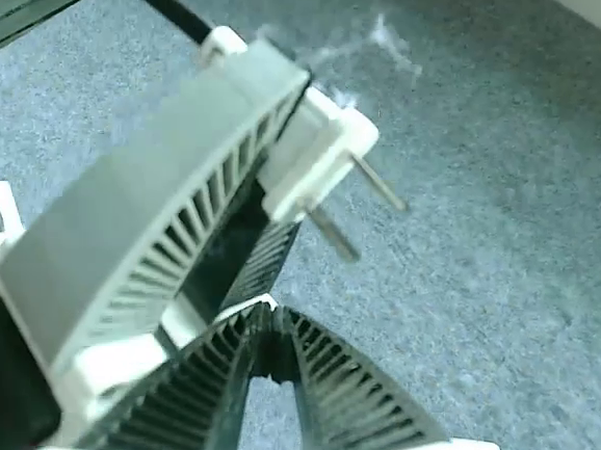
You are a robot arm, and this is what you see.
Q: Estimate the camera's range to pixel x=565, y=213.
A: ~36.5 centimeters.
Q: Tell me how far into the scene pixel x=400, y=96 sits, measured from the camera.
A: ~43.3 centimeters.
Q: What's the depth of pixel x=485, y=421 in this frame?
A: ~31.4 centimeters.
